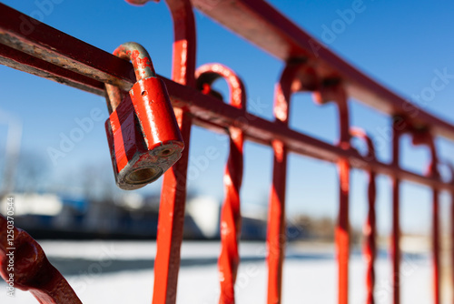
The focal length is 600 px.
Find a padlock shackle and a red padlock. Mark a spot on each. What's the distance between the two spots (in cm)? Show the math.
Padlock shackle: pixel (138, 66), depth ~ 29.5 cm
Red padlock: pixel (142, 124), depth ~ 27.9 cm
Gap in the image plane ~ 2.9 cm
Depth gap = 29.5 - 27.9 = 1.6 cm
Distance = sqrt(gap in the image plane**2 + depth gap**2) = sqrt(2.9**2 + 1.6**2) = 3.3 cm
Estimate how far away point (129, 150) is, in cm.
27.9
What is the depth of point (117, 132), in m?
0.292
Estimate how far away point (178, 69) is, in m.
0.355
